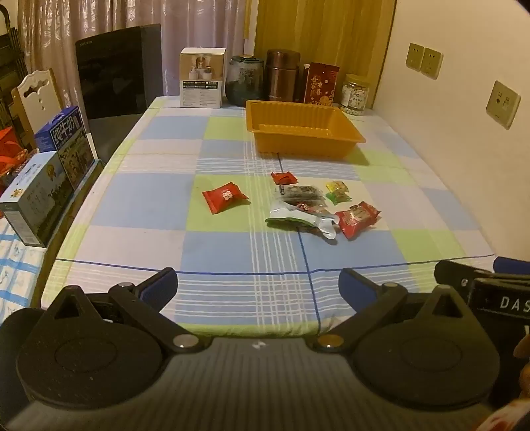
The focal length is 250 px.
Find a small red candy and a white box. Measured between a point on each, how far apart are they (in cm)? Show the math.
Small red candy: at (219, 198), depth ≈ 39.7 cm
White box: at (201, 68), depth ≈ 63.1 cm
Offset across the image ≈ 41.3 cm
Depth offset = 63.1 − 39.7 = 23.4 cm
Distance = √(offset across the image² + depth offset²) = √(41.3² + 23.4²) = 47.5 cm
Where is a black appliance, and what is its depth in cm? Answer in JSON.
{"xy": [118, 63], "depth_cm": 72.1}
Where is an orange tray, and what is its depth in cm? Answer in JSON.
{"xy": [308, 137], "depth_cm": 49.5}
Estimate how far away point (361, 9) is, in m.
0.601
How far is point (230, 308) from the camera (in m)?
0.282
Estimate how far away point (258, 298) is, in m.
0.295
